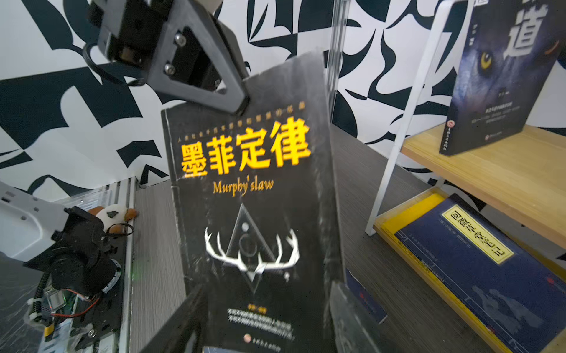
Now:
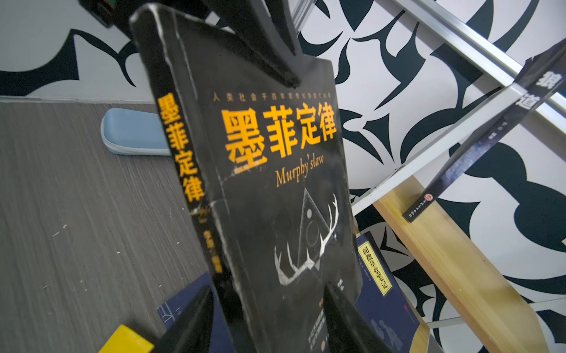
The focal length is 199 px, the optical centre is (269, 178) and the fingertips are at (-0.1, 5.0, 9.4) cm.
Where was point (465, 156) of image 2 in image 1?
[461, 71]
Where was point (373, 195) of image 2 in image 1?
[397, 144]
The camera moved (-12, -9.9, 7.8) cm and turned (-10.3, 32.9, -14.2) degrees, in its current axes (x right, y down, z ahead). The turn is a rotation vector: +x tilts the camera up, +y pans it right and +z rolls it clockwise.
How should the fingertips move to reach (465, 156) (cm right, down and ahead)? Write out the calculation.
In image 1: (461, 71)
Lens distortion: small
With the camera's turn undone = (461, 71) rotated by (10.3, -32.9, 14.2) degrees = (333, 91)
Parallax in x = 333 - 465 = -132 px
Pixels from centre = 333 - 269 = 64 px
Depth = (focal length * move right - pixels from centre * move ahead) / parallax = (199 * (-12) - 64 * 7.8) / (-132) = (-2388 - 499.2) / (-132) = -2887.2 / (-132) = 21.9 cm
Right of the camera ≈ 21.7 cm
Down from the camera ≈ -2.3 cm
From the fingertips = (right, down, depth) - fingertips = (21.7, -2.3, 21.9) - (-0.1, 5.0, 9.4) = (21.8, -7.3, 12.5) cm
Would the fingertips close on that exact spot? no
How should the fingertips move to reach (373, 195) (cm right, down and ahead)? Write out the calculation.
In image 1: (397, 144)
Lens distortion: small
With the camera's turn undone = (397, 144) rotated by (10.3, -32.9, 14.2) degrees = (279, 130)
Parallax in x = 279 - 373 = -94 px
Pixels from centre = 279 - 269 = 10 px
Depth = (focal length * move right - pixels from centre * move ahead) / parallax = (199 * (-12) - 10 * 7.8) / (-94) = (-2388 - 78) / (-94) = -2466 / (-94) = 26.2 cm
Right of the camera ≈ 13.7 cm
Down from the camera ≈ 2.1 cm
From the fingertips = (right, down, depth) - fingertips = (13.7, 2.1, 26.2) - (-0.1, 5.0, 9.4) = (13.8, -2.9, 16.8) cm
Would the fingertips close on that exact spot? no
